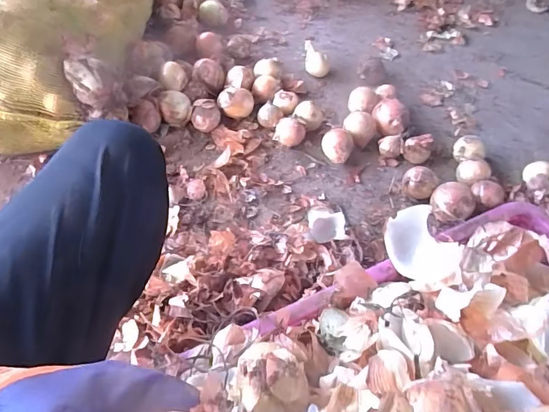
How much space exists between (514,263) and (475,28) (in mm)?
990

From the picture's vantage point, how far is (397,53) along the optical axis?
3.690ft

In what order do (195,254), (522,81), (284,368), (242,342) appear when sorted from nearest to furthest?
1. (284,368)
2. (242,342)
3. (195,254)
4. (522,81)

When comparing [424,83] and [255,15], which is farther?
[255,15]

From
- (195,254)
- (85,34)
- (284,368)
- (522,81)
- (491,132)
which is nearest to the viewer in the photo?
(284,368)

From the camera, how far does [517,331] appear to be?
0.308 m

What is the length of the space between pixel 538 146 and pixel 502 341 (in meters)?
0.799

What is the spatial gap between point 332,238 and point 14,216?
20.49 inches

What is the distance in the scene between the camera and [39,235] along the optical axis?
1.221 ft

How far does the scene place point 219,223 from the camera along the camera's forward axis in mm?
798

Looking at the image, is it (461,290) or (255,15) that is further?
(255,15)

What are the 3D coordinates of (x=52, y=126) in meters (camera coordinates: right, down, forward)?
(-0.414, -0.147, 0.790)

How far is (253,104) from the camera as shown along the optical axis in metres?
0.943

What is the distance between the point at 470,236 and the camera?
0.456 m

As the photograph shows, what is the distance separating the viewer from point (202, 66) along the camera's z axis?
0.951 m

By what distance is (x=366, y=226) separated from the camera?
809mm

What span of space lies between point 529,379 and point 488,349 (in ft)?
0.103

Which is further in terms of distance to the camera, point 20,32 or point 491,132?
point 491,132

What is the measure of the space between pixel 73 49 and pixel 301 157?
1.577 ft

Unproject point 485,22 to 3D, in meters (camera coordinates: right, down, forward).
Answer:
(0.596, -0.519, 1.202)

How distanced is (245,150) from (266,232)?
225 millimetres

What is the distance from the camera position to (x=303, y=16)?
1.194 m

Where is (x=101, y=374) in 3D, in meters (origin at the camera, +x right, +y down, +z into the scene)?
(-0.099, 0.096, 0.241)
